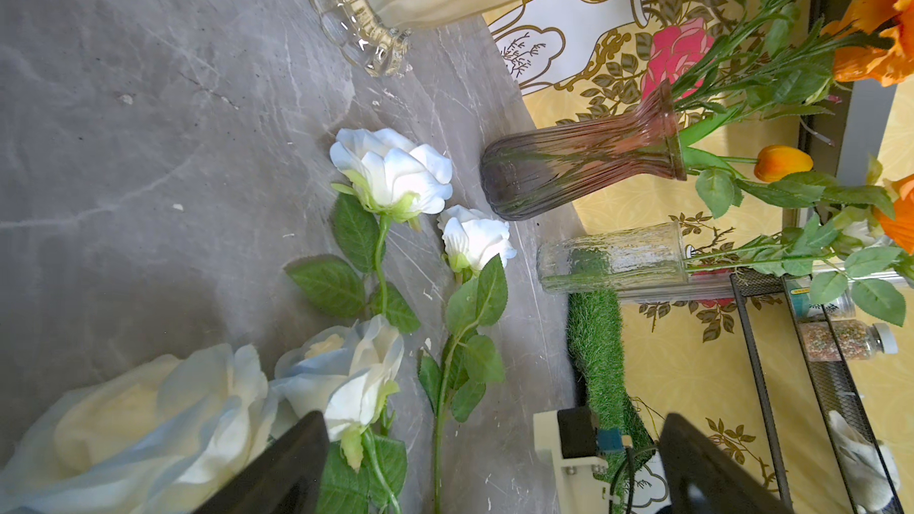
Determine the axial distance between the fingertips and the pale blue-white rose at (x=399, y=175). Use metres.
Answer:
0.164 metres.
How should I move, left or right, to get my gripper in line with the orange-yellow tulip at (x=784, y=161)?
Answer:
Right.
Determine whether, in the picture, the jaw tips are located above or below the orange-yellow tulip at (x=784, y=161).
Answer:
Below.
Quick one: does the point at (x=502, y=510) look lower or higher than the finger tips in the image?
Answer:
Lower.
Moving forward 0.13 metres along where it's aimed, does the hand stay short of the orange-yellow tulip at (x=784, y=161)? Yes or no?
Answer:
Yes.
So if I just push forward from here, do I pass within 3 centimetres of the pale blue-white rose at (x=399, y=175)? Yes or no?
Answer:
No.
